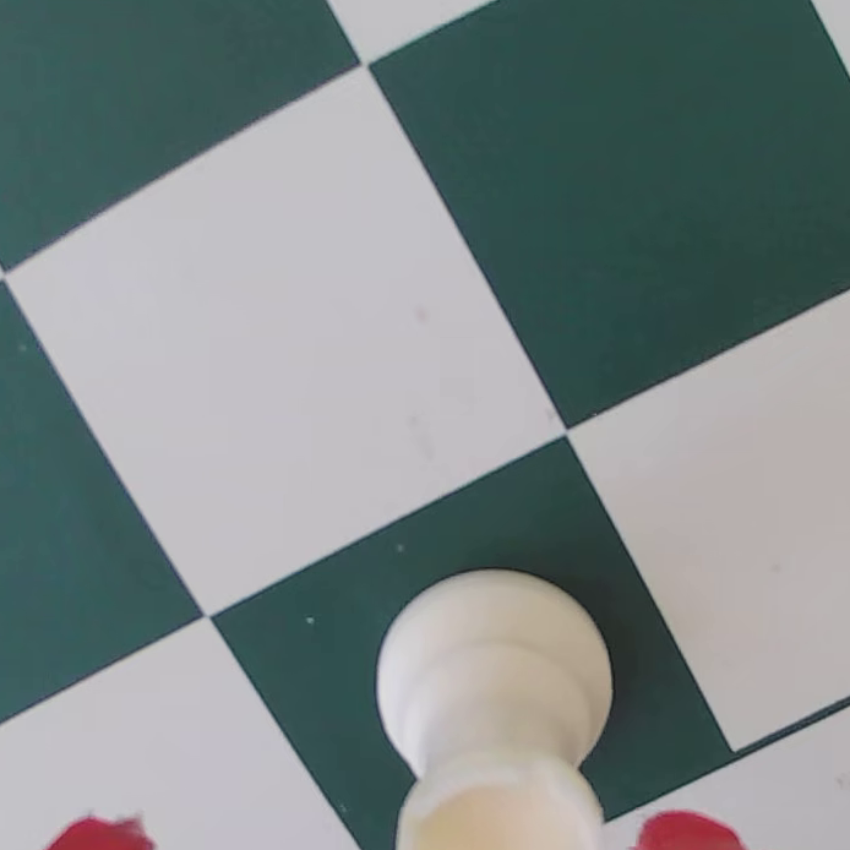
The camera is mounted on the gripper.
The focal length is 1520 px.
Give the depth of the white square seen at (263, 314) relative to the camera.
about 12.5 centimeters
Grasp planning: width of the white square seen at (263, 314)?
about 3.6 centimeters
